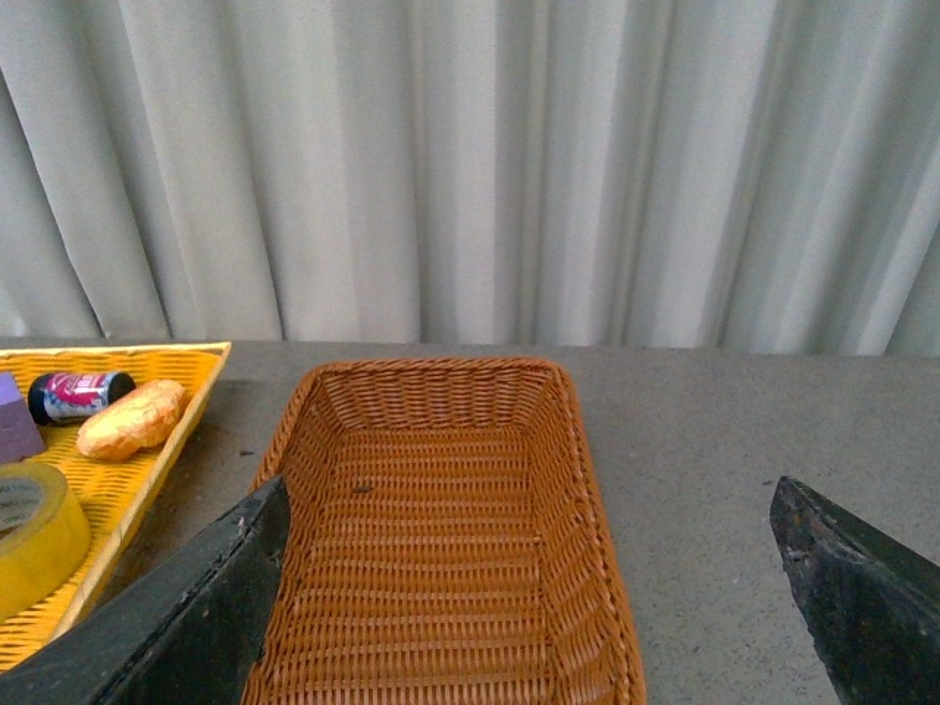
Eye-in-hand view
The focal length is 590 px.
Operator: The tape at (x=44, y=525): lateral and vertical shift needed to align the TCP?
Robot: Left by 296 mm, down by 222 mm
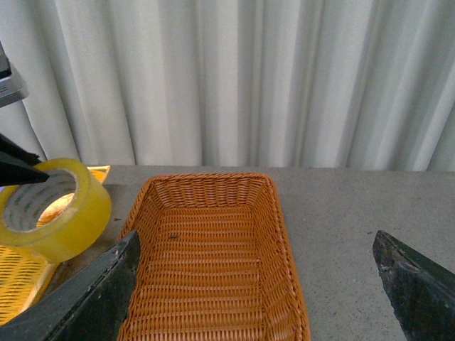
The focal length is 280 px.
Operator: The tape at (x=62, y=238): lateral and vertical shift needed to align the TCP?
Robot: Left by 168 mm, down by 119 mm
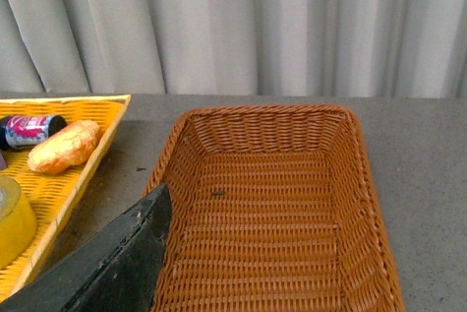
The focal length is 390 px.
Operator: The tape at (x=7, y=219): lateral and vertical shift needed to align the TCP?
Robot: Left by 296 mm, down by 225 mm
